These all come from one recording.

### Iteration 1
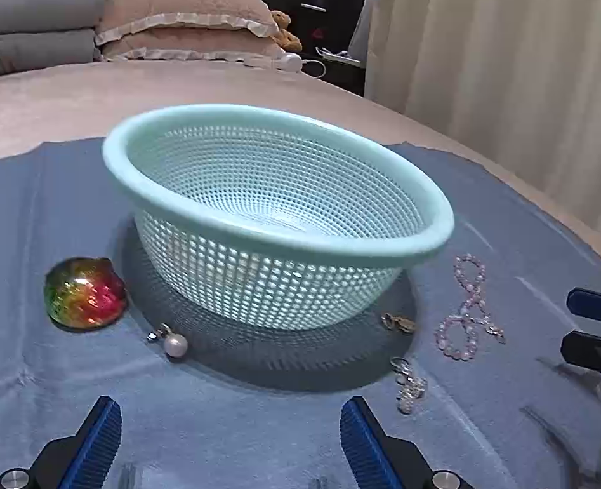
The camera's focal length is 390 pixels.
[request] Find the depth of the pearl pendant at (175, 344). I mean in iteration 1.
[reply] Depth: 17.9 cm.
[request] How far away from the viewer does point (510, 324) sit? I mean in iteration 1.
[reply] Estimated at 28.6 cm.

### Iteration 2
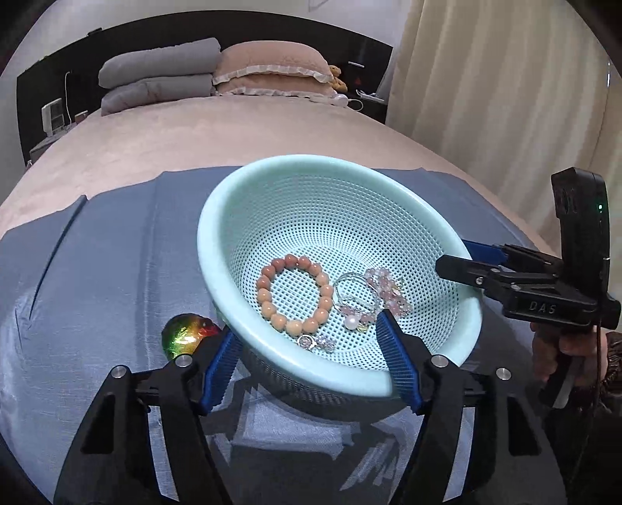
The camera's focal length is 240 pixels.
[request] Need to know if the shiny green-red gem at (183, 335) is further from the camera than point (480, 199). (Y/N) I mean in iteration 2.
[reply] N
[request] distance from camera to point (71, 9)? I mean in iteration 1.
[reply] Close to 93.1 cm.
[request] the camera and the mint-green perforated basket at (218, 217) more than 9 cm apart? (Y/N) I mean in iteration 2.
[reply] Y
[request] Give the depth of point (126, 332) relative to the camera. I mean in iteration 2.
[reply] Depth: 13.8 cm.
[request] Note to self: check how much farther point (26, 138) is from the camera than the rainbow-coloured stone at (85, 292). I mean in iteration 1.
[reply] Point (26, 138) sits 21.0 cm further back.
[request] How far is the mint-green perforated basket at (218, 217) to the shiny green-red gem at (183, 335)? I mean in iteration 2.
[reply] They're about 7.9 cm apart.
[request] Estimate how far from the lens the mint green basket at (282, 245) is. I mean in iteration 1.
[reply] Maybe 14.3 cm.
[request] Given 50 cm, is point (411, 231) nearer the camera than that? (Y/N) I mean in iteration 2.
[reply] Y
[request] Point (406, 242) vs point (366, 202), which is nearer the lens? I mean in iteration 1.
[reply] It's point (406, 242).
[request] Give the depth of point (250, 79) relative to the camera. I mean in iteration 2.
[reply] The depth is 97.4 cm.
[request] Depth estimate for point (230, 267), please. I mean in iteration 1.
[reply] 16.7 cm, roughly.
